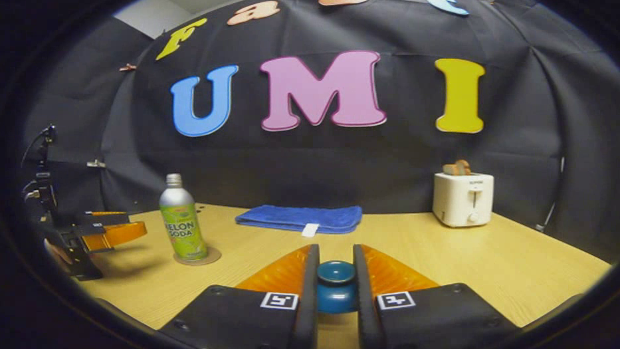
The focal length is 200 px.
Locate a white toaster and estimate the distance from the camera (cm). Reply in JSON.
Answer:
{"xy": [462, 198], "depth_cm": 35.2}

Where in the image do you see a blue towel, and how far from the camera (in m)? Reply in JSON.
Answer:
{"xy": [299, 217], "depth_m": 0.546}

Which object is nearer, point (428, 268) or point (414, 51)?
point (428, 268)

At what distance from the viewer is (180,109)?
56.5cm

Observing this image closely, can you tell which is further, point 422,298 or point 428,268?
point 428,268

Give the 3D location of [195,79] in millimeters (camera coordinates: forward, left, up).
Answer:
(550, 441, 394)

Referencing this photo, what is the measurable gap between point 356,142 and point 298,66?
310 millimetres

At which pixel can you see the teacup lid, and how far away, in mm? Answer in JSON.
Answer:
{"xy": [335, 286], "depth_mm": 96}

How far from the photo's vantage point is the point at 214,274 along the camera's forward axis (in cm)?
24.8

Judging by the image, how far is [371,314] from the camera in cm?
5.7

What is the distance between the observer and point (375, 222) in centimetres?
51.0

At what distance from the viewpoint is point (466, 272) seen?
185 millimetres

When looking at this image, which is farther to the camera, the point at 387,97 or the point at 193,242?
the point at 387,97

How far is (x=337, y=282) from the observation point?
0.313ft

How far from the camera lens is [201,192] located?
0.693 meters

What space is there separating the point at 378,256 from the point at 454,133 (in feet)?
1.854

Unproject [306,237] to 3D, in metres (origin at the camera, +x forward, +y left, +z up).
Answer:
(0.434, 0.012, -0.160)

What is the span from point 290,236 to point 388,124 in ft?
1.379

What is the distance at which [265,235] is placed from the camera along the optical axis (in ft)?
1.470

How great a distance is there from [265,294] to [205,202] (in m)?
0.751
